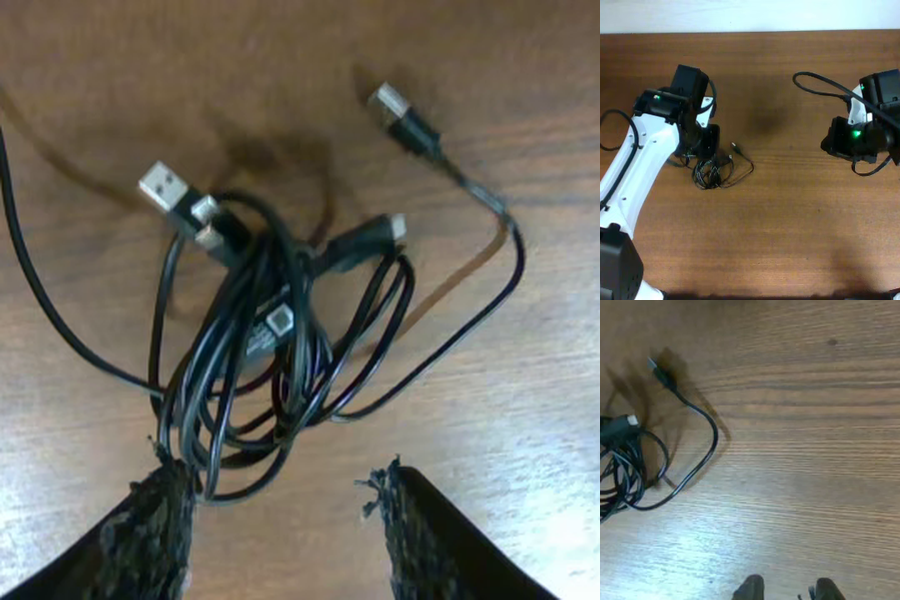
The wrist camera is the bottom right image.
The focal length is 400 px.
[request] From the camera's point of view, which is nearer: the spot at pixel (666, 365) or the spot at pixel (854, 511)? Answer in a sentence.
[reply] That's the spot at pixel (854, 511).
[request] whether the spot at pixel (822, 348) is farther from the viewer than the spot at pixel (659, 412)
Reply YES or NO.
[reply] NO
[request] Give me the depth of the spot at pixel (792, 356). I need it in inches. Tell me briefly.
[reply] Approximately 10.8 inches.
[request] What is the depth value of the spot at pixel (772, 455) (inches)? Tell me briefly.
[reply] Approximately 11.7 inches.
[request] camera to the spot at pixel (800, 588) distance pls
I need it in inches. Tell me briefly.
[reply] Approximately 12.2 inches.
